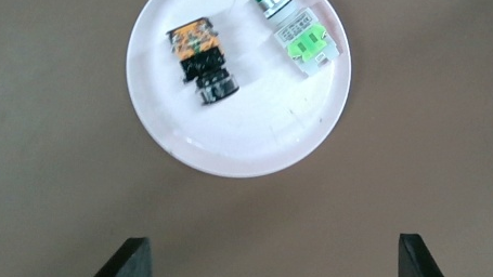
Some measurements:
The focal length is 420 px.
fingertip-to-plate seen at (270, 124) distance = 216 mm.
